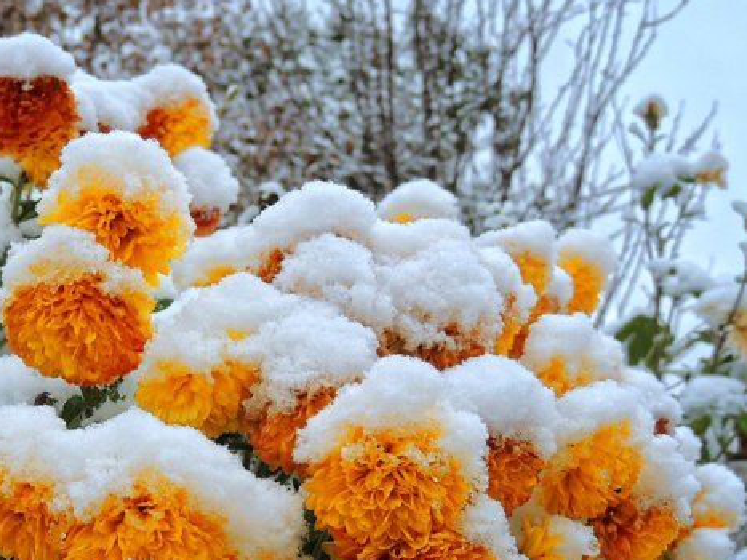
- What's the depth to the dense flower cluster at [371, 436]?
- ~58.6cm
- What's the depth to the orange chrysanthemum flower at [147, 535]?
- ~58.3cm
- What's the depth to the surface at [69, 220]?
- ~66.2cm
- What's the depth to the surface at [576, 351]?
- ~74.1cm
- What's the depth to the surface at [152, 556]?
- ~58.8cm
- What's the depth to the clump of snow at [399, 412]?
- ~59.0cm
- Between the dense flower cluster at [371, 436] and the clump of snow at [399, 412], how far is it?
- ~1.4cm
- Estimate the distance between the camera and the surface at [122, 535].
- ~58.5cm
